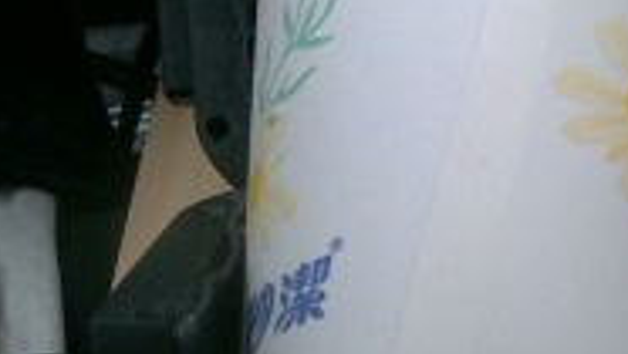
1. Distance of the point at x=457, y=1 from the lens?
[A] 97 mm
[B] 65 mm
B
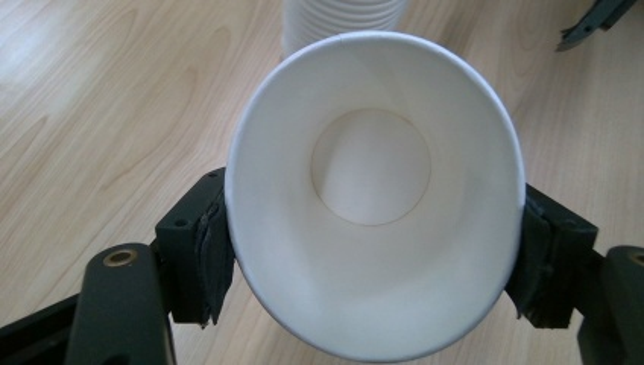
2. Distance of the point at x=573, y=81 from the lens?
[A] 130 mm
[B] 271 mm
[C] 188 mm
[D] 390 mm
B
